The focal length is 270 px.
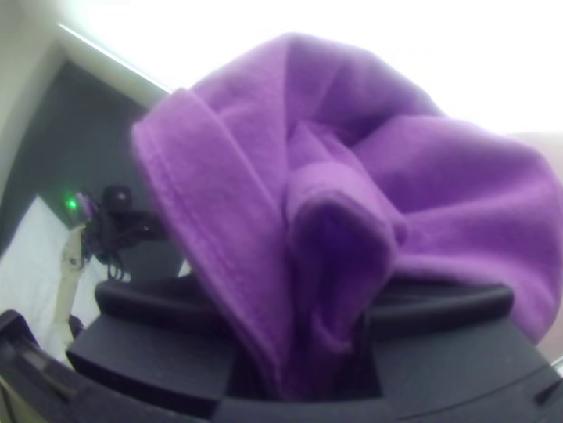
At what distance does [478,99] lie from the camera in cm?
34.3

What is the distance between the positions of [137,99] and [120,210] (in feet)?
4.39

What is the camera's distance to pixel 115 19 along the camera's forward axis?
587 mm

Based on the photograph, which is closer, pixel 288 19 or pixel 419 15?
pixel 419 15

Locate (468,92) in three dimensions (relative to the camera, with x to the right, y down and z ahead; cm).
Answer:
(34.4, -21.2, 37.0)

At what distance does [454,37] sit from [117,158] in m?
1.73

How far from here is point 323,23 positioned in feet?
1.32

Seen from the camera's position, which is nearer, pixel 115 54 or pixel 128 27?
pixel 128 27

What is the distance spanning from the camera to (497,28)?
223mm

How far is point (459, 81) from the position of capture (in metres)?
0.36

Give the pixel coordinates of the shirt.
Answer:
[353,171]

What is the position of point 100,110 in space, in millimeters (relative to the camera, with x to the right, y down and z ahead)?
(-1160, -580, 1321)

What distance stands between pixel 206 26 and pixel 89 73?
127.8 centimetres

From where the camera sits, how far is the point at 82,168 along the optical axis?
1.32 meters

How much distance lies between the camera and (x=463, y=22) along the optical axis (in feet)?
0.83

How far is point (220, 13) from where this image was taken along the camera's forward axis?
47.0 cm

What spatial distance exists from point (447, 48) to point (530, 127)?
0.623ft

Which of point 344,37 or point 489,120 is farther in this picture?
point 344,37
